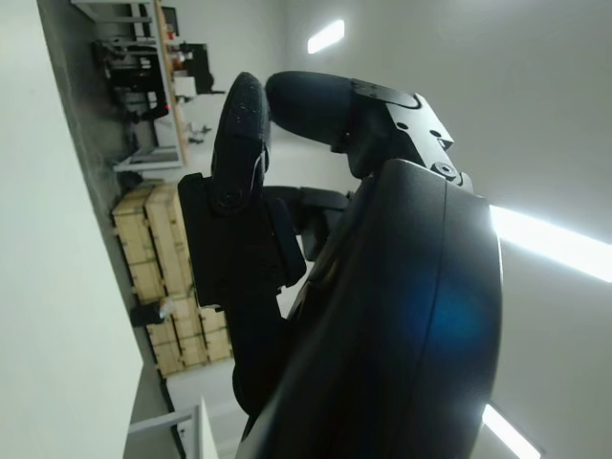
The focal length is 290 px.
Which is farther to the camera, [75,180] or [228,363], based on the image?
[228,363]

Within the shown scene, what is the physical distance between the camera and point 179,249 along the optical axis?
9.628 ft

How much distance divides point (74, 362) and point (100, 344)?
0.096 meters

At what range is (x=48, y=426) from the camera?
0.956ft

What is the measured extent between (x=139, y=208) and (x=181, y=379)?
201.5 centimetres

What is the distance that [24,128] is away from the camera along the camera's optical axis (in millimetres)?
342

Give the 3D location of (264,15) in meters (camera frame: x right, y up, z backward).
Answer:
(-0.468, 3.126, -4.277)

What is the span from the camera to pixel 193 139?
13.408 feet

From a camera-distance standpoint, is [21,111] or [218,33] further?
[218,33]

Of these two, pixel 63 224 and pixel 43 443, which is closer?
pixel 43 443

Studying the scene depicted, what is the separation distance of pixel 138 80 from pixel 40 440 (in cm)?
416.1

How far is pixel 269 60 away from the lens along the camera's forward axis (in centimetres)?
436.2

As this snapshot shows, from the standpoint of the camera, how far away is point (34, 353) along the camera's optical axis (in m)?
0.292

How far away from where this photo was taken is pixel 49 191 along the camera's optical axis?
37.4cm

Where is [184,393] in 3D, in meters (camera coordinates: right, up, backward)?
(-1.300, -1.968, -3.330)

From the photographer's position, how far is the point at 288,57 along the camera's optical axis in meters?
4.391

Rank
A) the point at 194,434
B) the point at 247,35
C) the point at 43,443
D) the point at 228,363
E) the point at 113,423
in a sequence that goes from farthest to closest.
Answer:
the point at 247,35, the point at 228,363, the point at 194,434, the point at 113,423, the point at 43,443

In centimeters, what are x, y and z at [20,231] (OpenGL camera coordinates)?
(-29.5, -0.8, -30.2)

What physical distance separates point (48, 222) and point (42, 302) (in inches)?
4.01

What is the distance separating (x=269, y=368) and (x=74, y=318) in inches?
17.30

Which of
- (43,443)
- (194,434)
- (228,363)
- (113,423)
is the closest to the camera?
(43,443)

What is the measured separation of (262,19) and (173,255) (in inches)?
146.43

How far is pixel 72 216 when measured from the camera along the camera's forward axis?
42.7 cm
